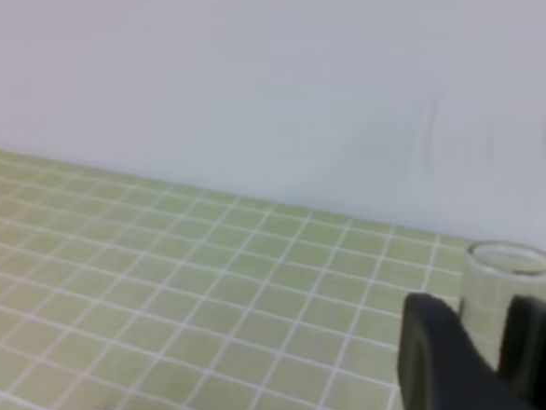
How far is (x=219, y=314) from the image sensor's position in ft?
1.686

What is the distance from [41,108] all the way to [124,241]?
0.264m

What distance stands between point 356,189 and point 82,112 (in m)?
0.368

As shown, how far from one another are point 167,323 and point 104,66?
0.343 meters

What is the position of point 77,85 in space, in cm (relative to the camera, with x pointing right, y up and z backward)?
(-24.5, 15.0, -71.5)

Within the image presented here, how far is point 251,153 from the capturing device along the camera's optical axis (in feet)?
2.211

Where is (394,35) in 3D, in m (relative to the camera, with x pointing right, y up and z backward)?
(0.114, 0.159, -0.543)

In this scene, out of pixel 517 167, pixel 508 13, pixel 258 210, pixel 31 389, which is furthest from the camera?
pixel 258 210

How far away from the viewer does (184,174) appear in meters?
0.725

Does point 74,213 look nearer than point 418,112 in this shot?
No

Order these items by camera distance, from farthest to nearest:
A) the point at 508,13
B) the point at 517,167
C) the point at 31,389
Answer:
the point at 517,167, the point at 508,13, the point at 31,389

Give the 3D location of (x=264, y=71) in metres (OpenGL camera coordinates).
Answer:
(-0.010, 0.143, -0.611)

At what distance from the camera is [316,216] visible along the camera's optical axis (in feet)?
2.171

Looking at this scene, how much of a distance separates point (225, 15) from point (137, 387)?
375 mm

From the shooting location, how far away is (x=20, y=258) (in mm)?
601

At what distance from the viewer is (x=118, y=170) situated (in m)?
0.764

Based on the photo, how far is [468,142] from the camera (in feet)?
1.874

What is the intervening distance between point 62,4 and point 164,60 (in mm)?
136

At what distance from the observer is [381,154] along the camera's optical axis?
0.612 m

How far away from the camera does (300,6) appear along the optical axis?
56.0cm

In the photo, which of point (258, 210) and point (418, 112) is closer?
point (418, 112)

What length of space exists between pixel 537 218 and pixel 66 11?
0.564 metres

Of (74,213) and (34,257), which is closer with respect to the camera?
(34,257)
